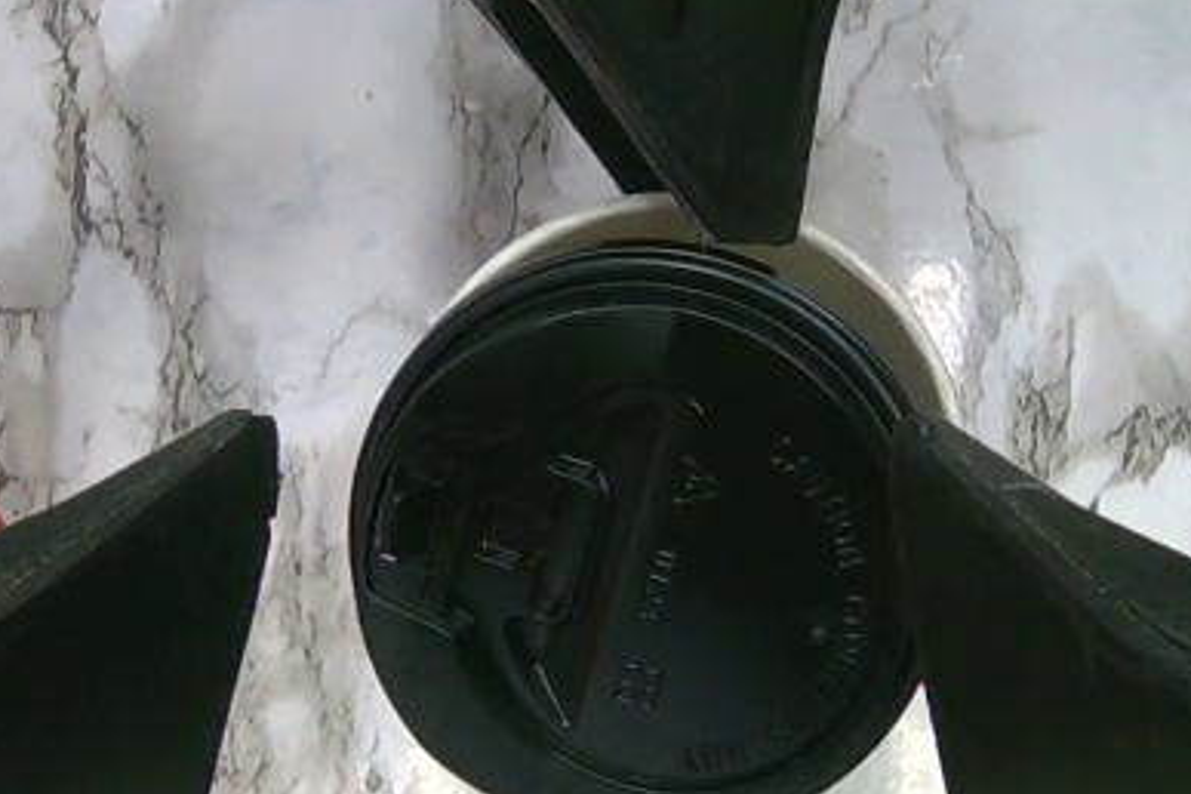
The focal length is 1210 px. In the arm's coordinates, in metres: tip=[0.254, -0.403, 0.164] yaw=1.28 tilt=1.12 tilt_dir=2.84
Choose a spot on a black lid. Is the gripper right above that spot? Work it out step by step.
Black lid: pixel (626, 549)
Going straight down, the gripper lands at: (581, 460)
Gap right in the image ≈ 0.006 m
Gap up in the image ≈ -0.012 m
Image right, in the arm's axes = (cos(yaw), sin(yaw)) = (cos(1.28), sin(1.28)) = (0.287, 0.958)
Image up, in the arm's axes = (-sin(yaw), cos(yaw)) = (-0.958, 0.287)
Move = gap right · image right + gap up · image up = 0.006 · (0.287, 0.958) + (-0.012) · (-0.958, 0.287) = (0.013, 0.002) m
New position = tip + move = (0.254, -0.403) + (0.013, 0.002) = (0.267, -0.401) m
Length of the move = √(0.013² + 0.002²) = 0.013 m
Lined up (within 0.02 m)? 0.013 < 0.02, so yes
